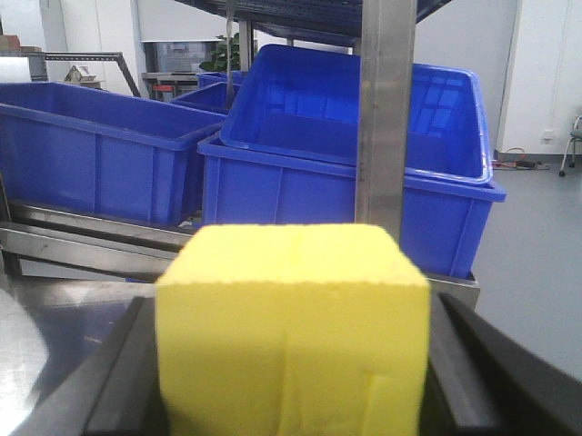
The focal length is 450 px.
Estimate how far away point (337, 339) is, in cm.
7.8
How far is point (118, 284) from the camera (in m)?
0.666
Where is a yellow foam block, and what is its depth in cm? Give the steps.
Position in the image: (292, 335)
Opposite edges: (156, 329), (428, 329)
Size in the image = 428 - 156 = 272 px
Physical size ≈ 4.8 cm
Distance = focal length × physical size / size in the image = 450 × 4.8 / 272 = 7.9 cm
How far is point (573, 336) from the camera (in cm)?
168.3
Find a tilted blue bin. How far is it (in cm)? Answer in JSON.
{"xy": [299, 100], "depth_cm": 93.0}
